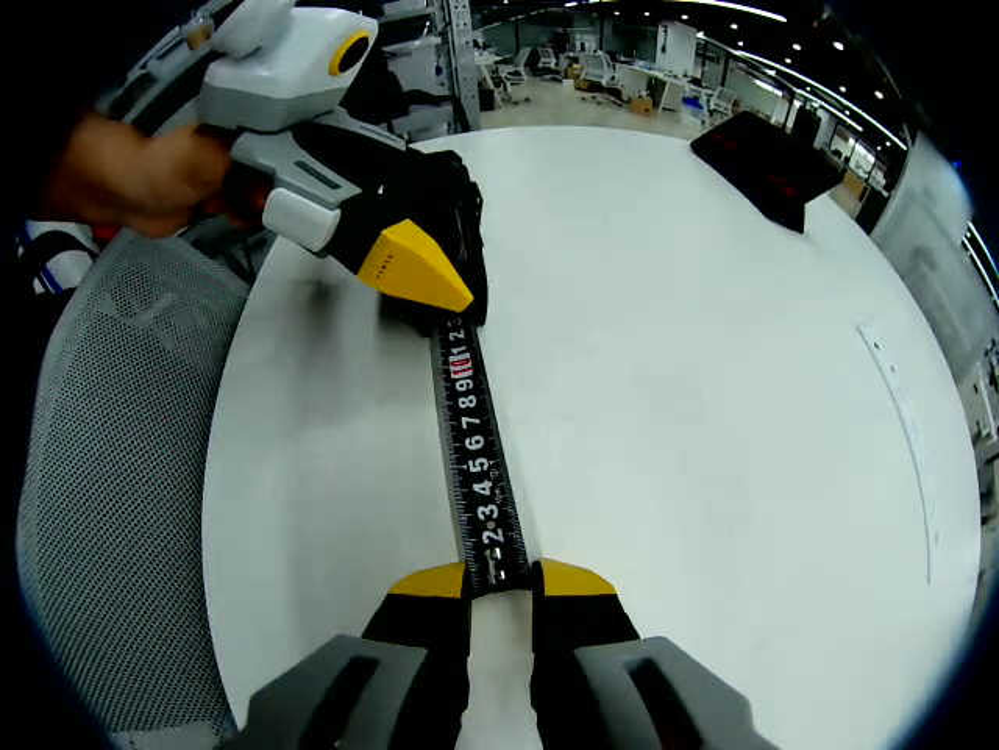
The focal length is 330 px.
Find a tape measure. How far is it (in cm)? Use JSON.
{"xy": [484, 507], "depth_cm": 11.4}
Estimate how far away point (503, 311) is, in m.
0.190
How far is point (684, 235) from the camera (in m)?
0.221
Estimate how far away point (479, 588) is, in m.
0.099
